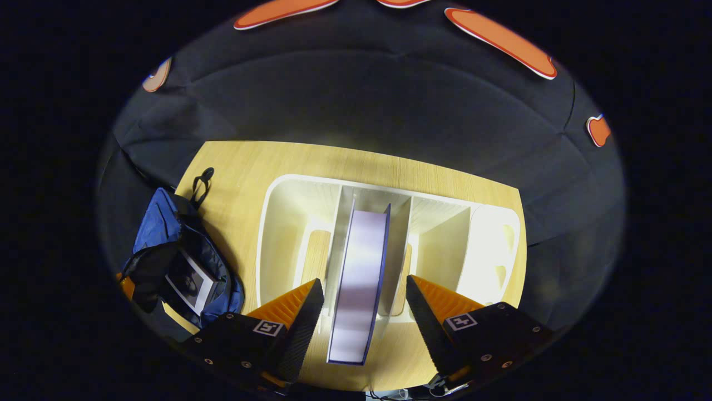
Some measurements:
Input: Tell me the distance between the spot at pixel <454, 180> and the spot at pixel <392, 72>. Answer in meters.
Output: About 0.365 meters
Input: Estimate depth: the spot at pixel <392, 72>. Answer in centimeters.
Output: About 15.6 centimeters
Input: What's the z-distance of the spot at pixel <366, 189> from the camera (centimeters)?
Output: About 19.9 centimeters
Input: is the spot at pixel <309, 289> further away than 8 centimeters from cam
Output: Yes
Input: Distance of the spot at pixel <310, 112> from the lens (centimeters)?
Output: About 27.7 centimeters
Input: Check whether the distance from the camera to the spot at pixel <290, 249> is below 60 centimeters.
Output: Yes
